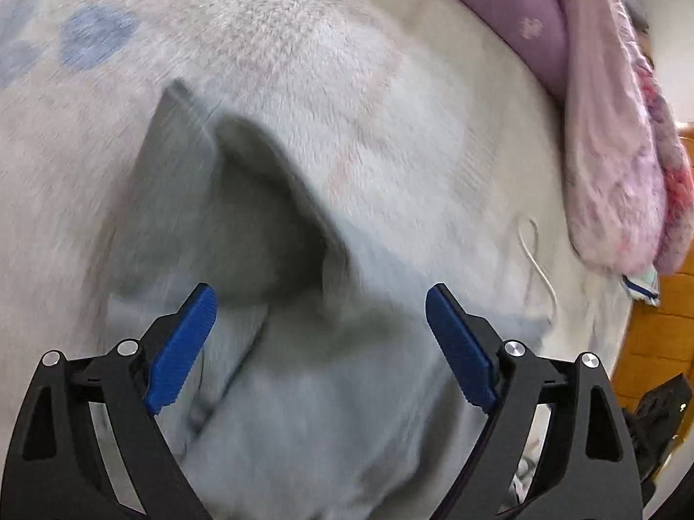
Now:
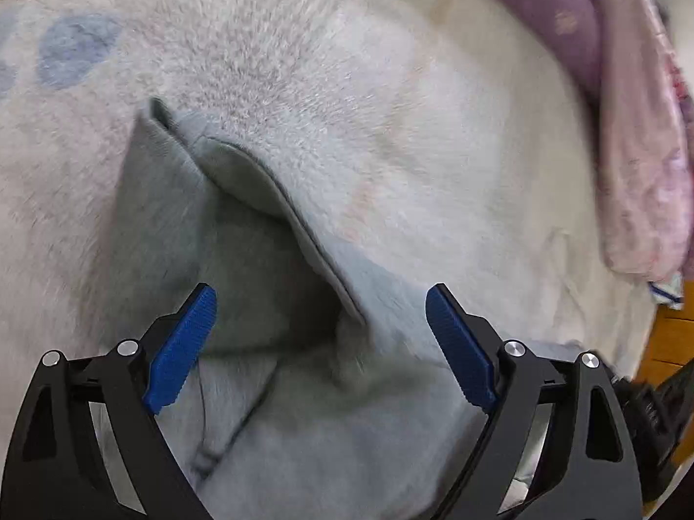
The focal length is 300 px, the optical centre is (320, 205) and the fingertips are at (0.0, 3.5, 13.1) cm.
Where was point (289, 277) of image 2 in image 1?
[279, 233]
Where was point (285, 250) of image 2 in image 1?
[280, 209]
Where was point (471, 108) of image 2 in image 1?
[439, 102]
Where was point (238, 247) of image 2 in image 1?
[237, 207]
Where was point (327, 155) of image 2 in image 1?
[312, 135]
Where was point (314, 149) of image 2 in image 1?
[300, 130]
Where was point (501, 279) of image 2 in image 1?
[468, 255]
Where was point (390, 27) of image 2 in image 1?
[368, 32]
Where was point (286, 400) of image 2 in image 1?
[277, 346]
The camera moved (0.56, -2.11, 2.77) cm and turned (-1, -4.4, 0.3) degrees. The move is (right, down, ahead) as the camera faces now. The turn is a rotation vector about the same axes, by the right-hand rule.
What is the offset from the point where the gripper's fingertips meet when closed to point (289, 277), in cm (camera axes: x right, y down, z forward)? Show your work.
In image 1: (279, 233)
Lens distortion: small
Without the rotation = (279, 233) rotated by (1, 4.4, -0.3) degrees = (302, 228)
Disparity in y = 228 − 277 = -49 px
Pixels from centre = 228 − 205 = 23 px
Depth = (focal length × move down − pixels from centre × move ahead) / disparity = (300 × (-2.11) − 23 × 2.77) / (-49) = (-633 − 63.71) / (-49) = -696.71 / (-49) = 14.2 cm
Right of the camera = (x − centre x) × depth / focal length = (289 − 320) × 14.2 / 300 = -1.5 cm
Down from the camera = (y − centre y) × depth / focal length = (277 − 205) × 14.2 / 300 = 3.4 cm
From the fingertips = (right, down, depth) − fingertips = (-1.5, 3.4, 14.2) − (0.0, 3.5, 13.1) = (-1.5, -0.1, 1.1) cm
Between the fingers? maybe
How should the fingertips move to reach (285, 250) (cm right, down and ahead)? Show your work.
In image 1: (280, 209)
Lens distortion: small
Without the rotation = (280, 209) rotated by (1, 4.4, -0.3) degrees = (303, 204)
Disparity in y = 204 − 250 = -46 px
Pixels from centre = 204 − 205 = -1 px
Depth = (focal length × move down − pixels from centre × move ahead) / disparity = (300 × (-2.11) − (-1) × 2.77) / (-46) = (-633 − (-2.77)) / (-46) = -630.23 / (-46) = 13.7 cm
Right of the camera = (x − centre x) × depth / focal length = (285 − 320) × 13.7 / 300 = -1.6 cm
Down from the camera = (y − centre y) × depth / focal length = (250 − 205) × 13.7 / 300 = 2.1 cm
From the fingertips = (right, down, depth) − fingertips = (-1.6, 2.1, 13.7) − (0.0, 3.5, 13.1) = (-1.6, -1.4, 0.6) cm
Between the fingers? maybe
